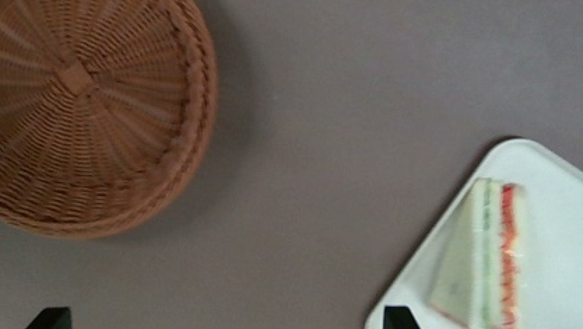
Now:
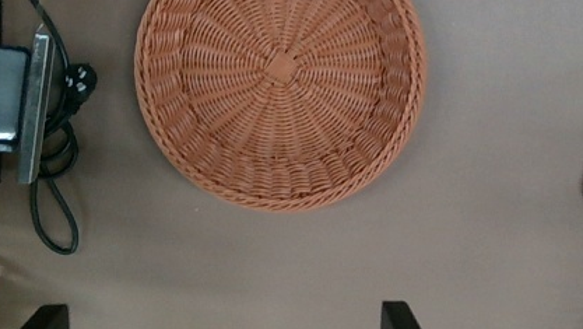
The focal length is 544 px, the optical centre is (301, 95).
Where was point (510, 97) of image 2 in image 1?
[313, 195]
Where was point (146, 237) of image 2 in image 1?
out of view
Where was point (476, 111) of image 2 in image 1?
[271, 196]
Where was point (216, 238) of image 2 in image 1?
out of view
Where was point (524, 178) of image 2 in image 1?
[303, 286]
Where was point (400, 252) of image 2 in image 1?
[150, 316]
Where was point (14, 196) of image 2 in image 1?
out of view
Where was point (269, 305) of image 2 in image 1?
out of view
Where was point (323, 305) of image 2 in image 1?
out of view
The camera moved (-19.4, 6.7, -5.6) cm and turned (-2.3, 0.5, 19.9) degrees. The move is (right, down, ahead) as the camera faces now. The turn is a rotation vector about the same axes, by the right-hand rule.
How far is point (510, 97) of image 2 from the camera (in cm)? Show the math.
Match in image 1: (313, 195)
Lens distortion: small
Without the rotation = (313, 195) rotated by (2.3, -0.5, -19.9) degrees = (338, 164)
Disparity in x = 338 - 510 = -172 px
Pixels from centre = 338 - 301 = 37 px
Depth = (focal length × move right - pixels from centre × move ahead) / disparity = (544 × (-19.4) - 37 × (-5.6)) / (-172) = (-10553.6 - (-207.2)) / (-172) = -10346.4 / (-172) = 60.2 cm
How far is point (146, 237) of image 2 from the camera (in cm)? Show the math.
Match in image 1: out of view, so can't triangulate
Estimated depth ≈ 62.9 cm
